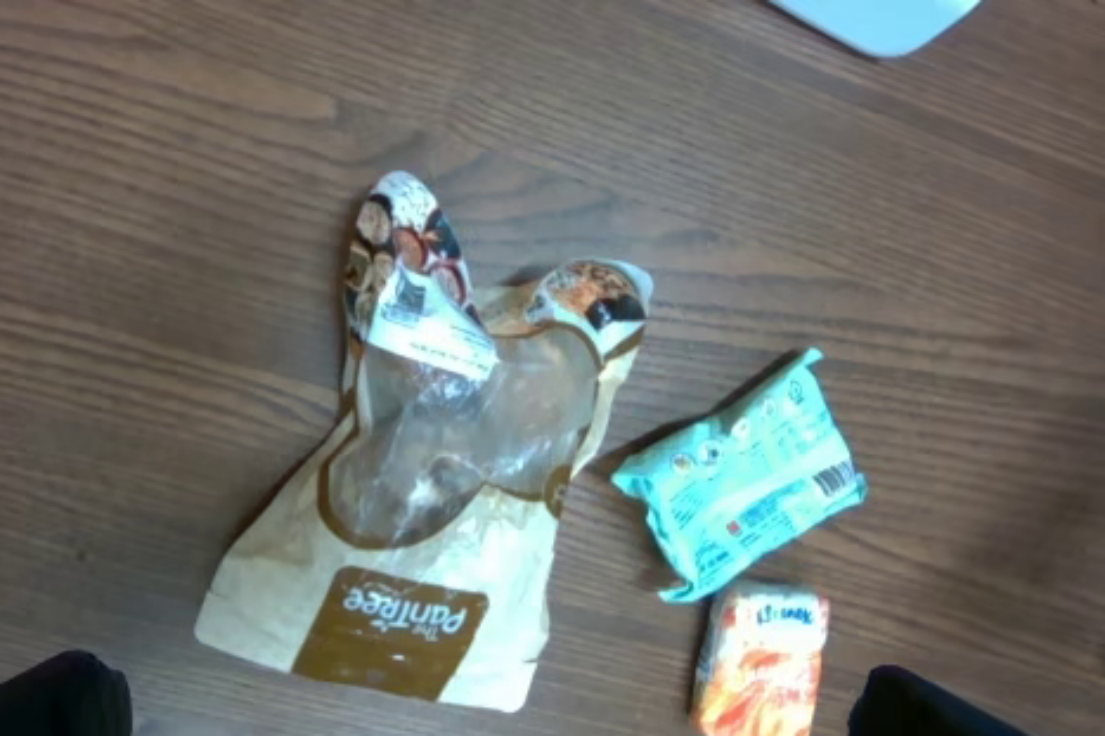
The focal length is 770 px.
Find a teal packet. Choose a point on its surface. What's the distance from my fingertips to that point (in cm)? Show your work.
Where the fingertips would meet: at (475, 700), depth ~ 9.5 cm
Teal packet: at (746, 476), depth ~ 35.1 cm
Forward = object depth - fingertip depth = 35.1 - 9.5 = 25.6 cm
Right of the fingertips ~ 12.1 cm
Down from the fingertips ~ -1.2 cm
Straight-line distance = sqrt(forward**2 + right**2 + down**2) = sqrt(25.6**2 + 12.1**2 + (-1.2)**2) = 28.3 cm
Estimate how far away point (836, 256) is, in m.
0.379
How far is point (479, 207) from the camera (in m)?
0.347
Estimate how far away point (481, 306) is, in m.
0.348
